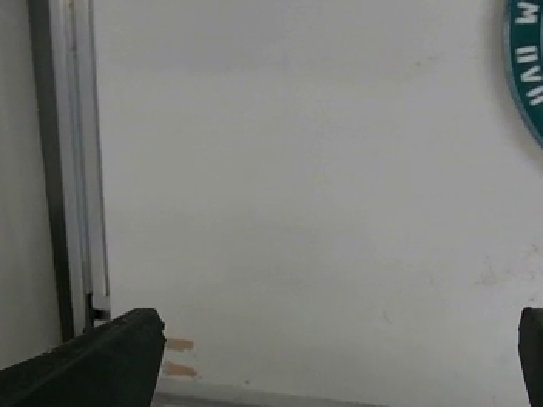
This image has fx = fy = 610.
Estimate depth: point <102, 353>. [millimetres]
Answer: 123mm
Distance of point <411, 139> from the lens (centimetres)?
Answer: 33.8cm
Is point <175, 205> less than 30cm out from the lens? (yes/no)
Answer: no
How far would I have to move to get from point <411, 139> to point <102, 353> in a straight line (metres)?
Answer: 0.251m
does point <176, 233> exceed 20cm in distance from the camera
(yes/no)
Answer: yes
